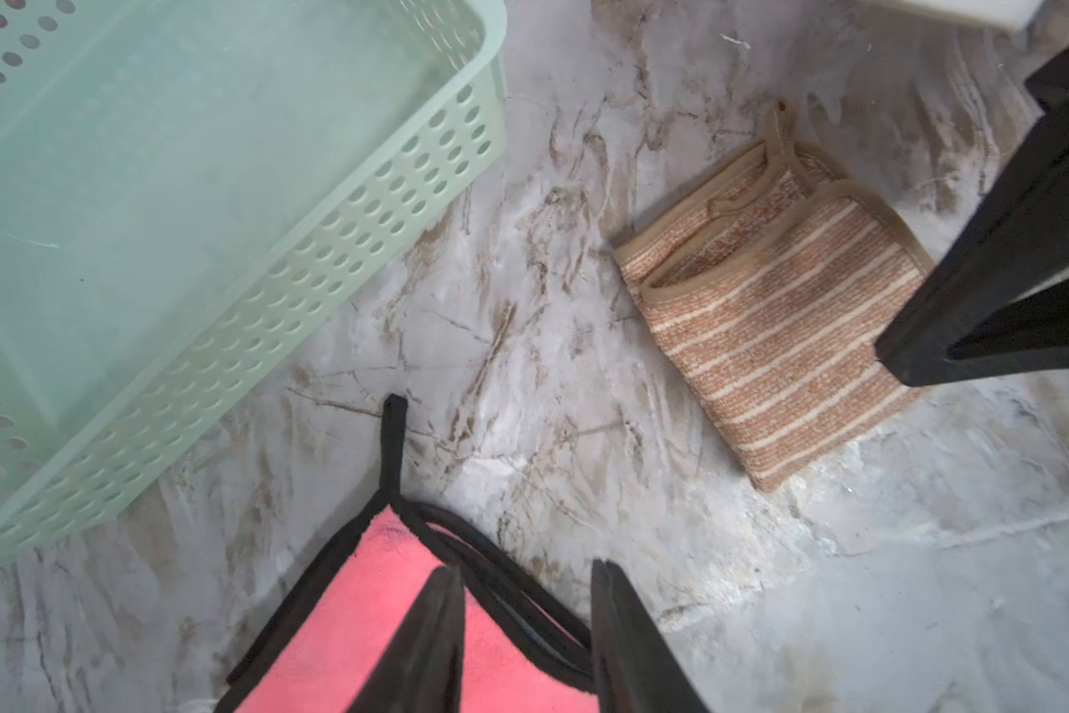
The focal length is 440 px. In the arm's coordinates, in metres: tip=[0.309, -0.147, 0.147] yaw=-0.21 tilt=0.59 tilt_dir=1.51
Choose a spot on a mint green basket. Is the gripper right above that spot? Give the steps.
Mint green basket: pixel (494, 35)
Going straight down, the gripper lands at: (558, 465)
Error right in the picture ~ -0.018 m
Error up in the picture ~ 0.161 m
Picture right, in the arm's axes = (cos(yaw), sin(yaw)) = (cos(-0.21), sin(-0.21)) = (0.978, -0.208)
Picture up, in the arm's axes = (-sin(yaw), cos(yaw)) = (0.208, 0.978)
Move = error right * picture right + error up * picture up = -0.018 * (0.978, -0.208) + 0.161 * (0.208, 0.978) = (0.016, 0.161) m
Target = tip + move = (0.309, -0.147) + (0.016, 0.161) = (0.325, 0.014) m
Length of the move = sqrt(0.016**2 + 0.161**2) = 0.162 m
Lined up (within 0.02 m)? 0.162 >= 0.02, so no
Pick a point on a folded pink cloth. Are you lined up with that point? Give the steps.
Folded pink cloth: pixel (353, 629)
Going straight down, the gripper lands at: (558, 465)
Error right in the picture ~ -0.099 m
Error up in the picture ~ -0.070 m
Picture right, in the arm's axes = (cos(yaw), sin(yaw)) = (cos(-0.21), sin(-0.21)) = (0.978, -0.208)
Picture up, in the arm's axes = (-sin(yaw), cos(yaw)) = (0.208, 0.978)
Move = error right * picture right + error up * picture up = -0.099 * (0.978, -0.208) + (-0.070) * (0.208, 0.978) = (-0.111, -0.048) m
Target = tip + move = (0.309, -0.147) + (-0.111, -0.048) = (0.198, -0.195) m
Length of the move = sqrt((-0.111)**2 + (-0.048)**2) = 0.121 m
Lined up (within 0.02 m)? 0.121 >= 0.02, so no
